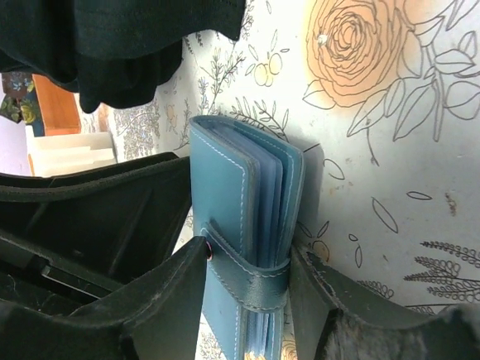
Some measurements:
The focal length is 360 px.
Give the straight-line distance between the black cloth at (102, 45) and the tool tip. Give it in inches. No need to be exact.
4
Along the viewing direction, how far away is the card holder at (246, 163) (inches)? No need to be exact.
5
